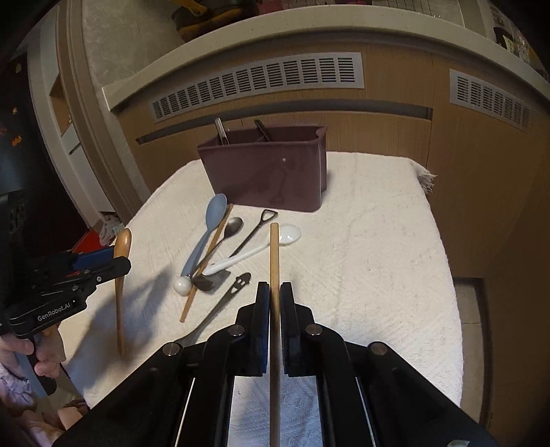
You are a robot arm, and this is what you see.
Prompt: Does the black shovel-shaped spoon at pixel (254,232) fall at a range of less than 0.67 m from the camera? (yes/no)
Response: yes

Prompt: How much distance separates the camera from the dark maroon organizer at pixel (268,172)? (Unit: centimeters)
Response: 27

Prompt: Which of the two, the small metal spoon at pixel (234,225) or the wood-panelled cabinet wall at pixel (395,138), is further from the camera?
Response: wood-panelled cabinet wall

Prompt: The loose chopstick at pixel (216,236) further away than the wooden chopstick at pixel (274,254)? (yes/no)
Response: yes

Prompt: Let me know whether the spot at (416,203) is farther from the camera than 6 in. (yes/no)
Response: yes

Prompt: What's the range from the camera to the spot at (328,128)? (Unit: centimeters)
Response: 41

